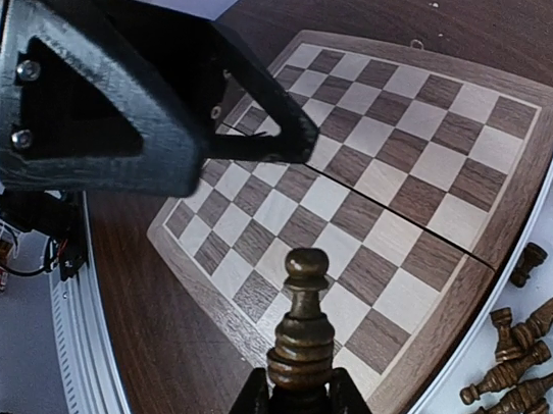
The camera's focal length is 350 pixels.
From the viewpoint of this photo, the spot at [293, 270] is 3.3 inches away.
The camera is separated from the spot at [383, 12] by 13.5 inches.
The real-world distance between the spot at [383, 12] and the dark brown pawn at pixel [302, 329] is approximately 15.1 inches.
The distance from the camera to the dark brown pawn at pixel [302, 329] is 3.1 inches.
